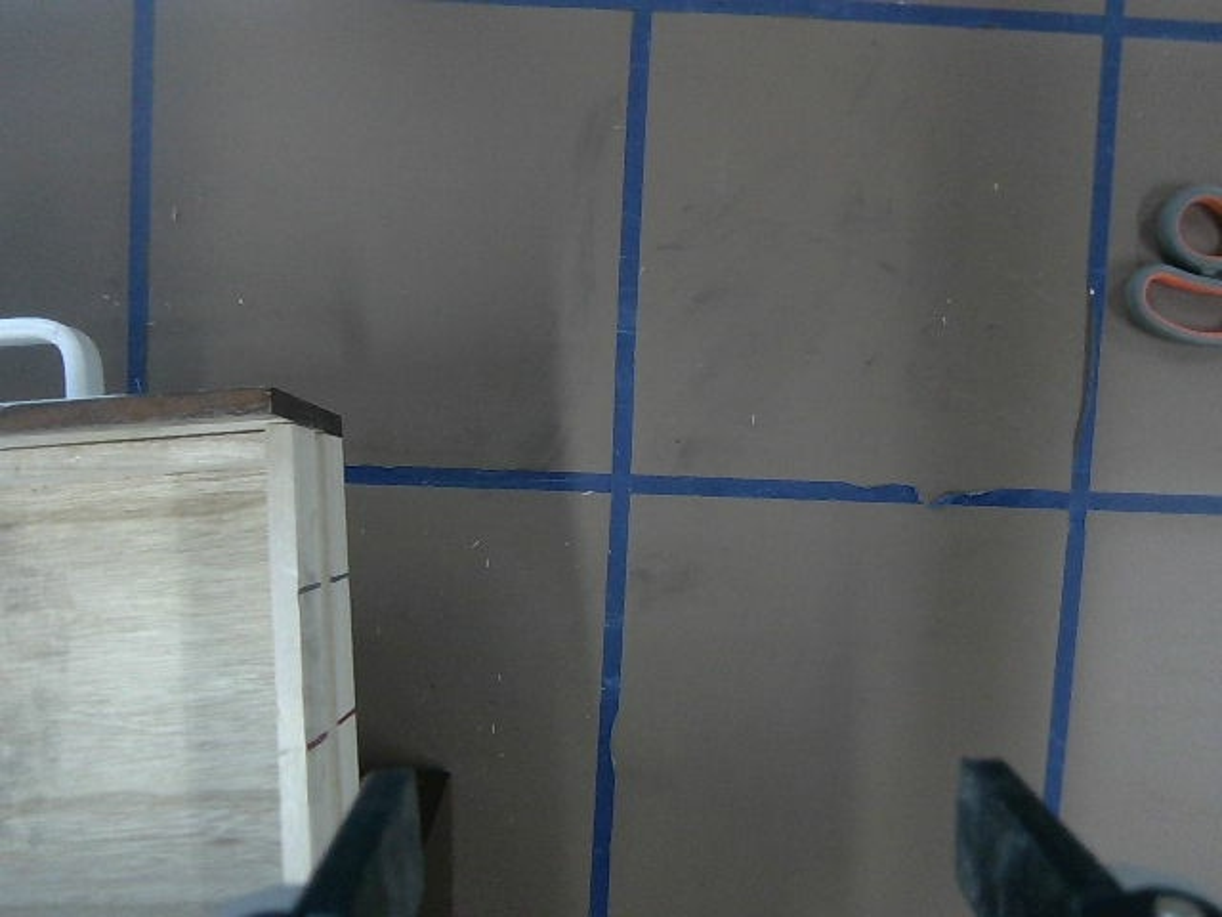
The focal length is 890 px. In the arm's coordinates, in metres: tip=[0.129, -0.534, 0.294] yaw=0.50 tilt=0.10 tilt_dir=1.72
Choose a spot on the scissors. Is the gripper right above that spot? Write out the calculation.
Scissors: at (1194, 268)
Going straight down, the gripper lands at: (625, 566)
Error right in the image ≈ 0.292 m
Error up in the image ≈ 0.144 m
Image right, in the arm's axes = (cos(yaw), sin(yaw)) = (cos(0.50), sin(0.50)) = (0.878, 0.479)
Image up, in the arm's axes = (-sin(yaw), cos(yaw)) = (-0.479, 0.878)
Move = error right · image right + error up · image up = 0.292 · (0.878, 0.479) + 0.144 · (-0.479, 0.878) = (0.187, 0.266) m
New position = tip + move = (0.129, -0.534) + (0.187, 0.266) = (0.316, -0.268) m
Length of the move = √(0.187² + 0.266²) = 0.325 m
Lined up (within 0.02 m)? 0.325 ≥ 0.02, so no
